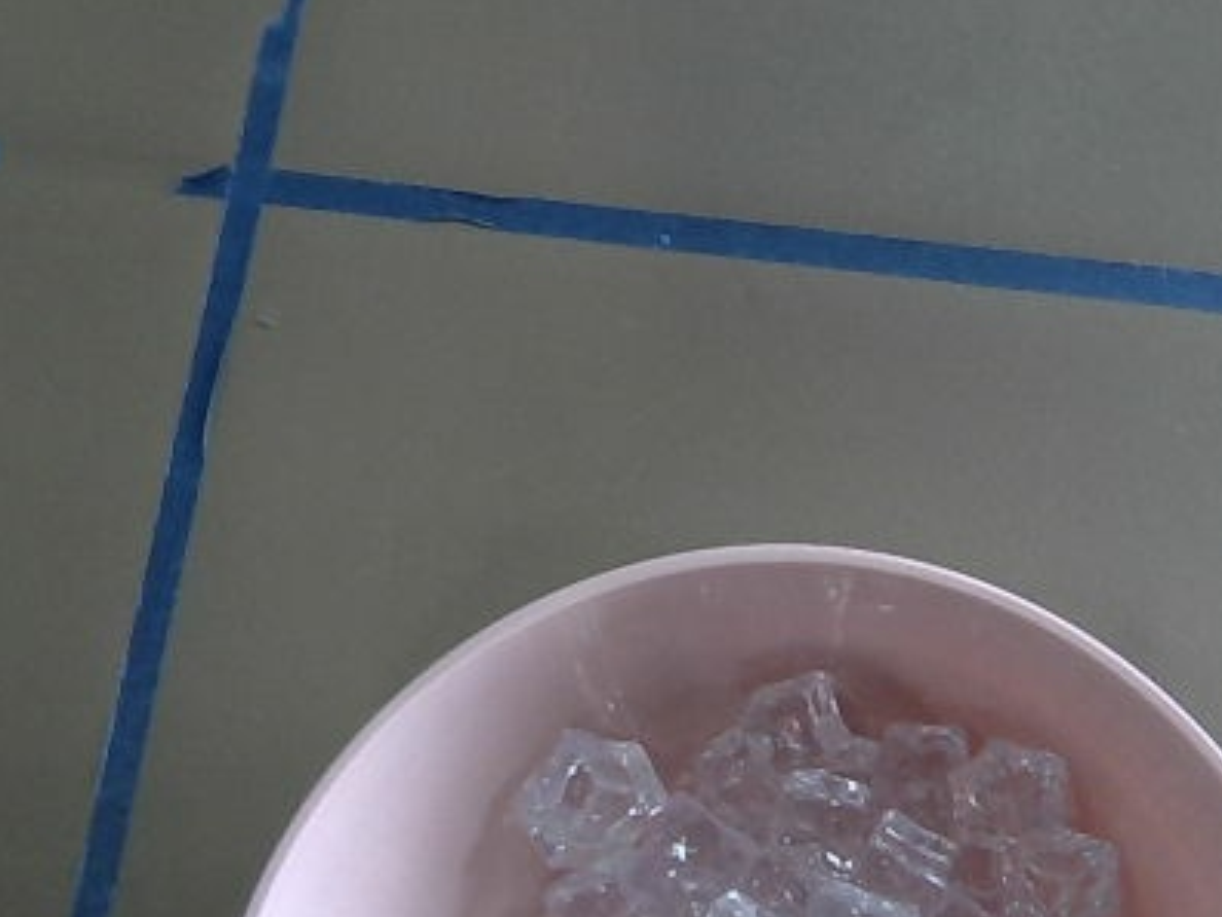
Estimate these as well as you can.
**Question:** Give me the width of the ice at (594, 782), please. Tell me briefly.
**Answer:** 3.1 cm, roughly.

